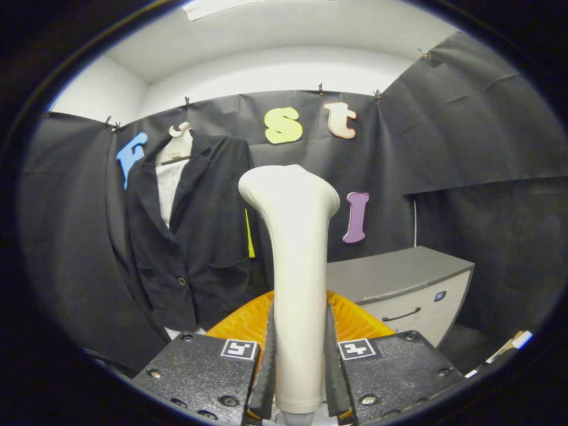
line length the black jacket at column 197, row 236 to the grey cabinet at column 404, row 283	53.5 centimetres
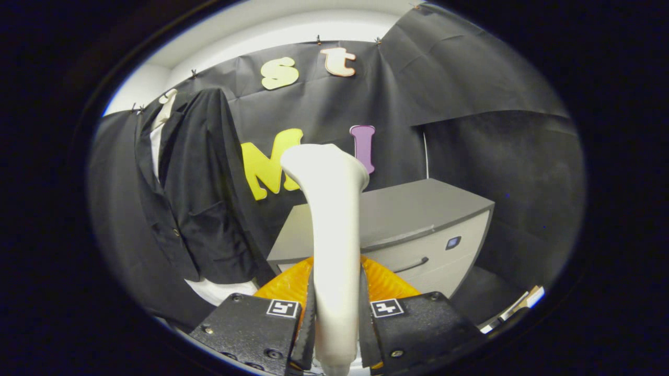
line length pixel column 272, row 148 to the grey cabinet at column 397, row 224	64.2 centimetres
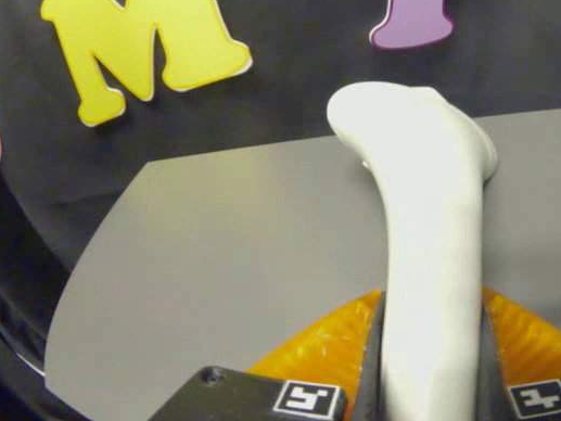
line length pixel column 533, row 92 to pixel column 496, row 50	11.5 centimetres
